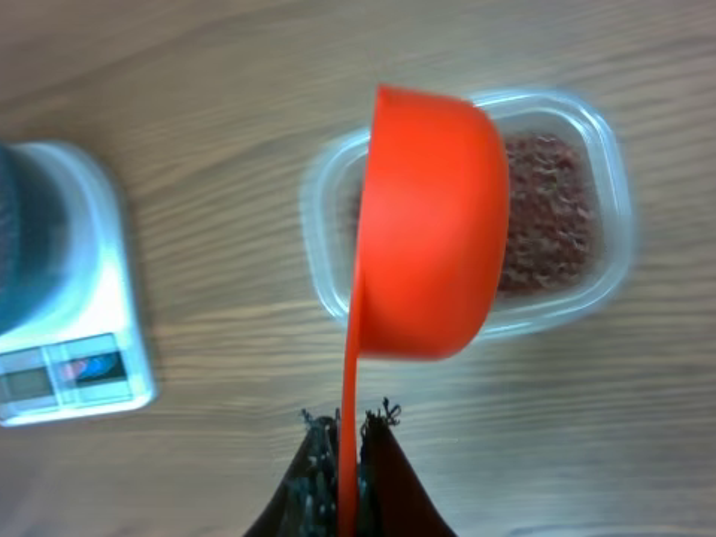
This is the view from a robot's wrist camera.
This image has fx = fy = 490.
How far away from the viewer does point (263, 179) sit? From the lens, point (263, 179) is about 35.3 cm away.
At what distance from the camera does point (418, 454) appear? Point (418, 454) is at a depth of 32.6 cm.
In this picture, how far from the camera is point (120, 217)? Point (120, 217) is at a depth of 37.6 cm.
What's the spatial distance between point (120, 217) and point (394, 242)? The straight-line distance between point (120, 217) and point (394, 242) is 33.4 cm.
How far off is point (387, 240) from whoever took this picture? Point (387, 240) is at a depth of 10.5 cm.
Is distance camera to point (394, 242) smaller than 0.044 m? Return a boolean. False
